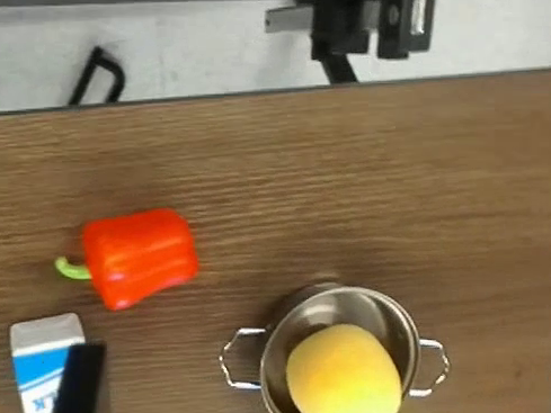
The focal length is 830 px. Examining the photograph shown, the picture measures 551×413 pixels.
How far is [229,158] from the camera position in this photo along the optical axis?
471 mm

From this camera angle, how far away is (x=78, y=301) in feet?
1.523

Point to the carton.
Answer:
[45,361]

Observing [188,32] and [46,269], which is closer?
[46,269]

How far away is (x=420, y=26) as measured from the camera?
16.74 inches

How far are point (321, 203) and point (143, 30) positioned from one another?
666mm

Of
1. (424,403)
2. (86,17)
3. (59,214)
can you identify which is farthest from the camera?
(86,17)

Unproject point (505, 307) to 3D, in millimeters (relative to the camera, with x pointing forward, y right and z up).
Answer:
(544, 146, -66)

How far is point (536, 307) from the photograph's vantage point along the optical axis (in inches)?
21.66

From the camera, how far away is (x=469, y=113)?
50.4 centimetres

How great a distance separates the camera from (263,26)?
1132mm

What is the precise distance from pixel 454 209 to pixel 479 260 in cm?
3.9

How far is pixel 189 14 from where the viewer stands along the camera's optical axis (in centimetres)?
109.9

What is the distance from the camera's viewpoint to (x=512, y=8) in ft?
3.974

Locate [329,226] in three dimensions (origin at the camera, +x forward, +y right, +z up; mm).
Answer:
(497, 31, -13)

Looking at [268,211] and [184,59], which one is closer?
[268,211]

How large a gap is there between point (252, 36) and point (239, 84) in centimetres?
6.5

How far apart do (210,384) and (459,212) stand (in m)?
0.185
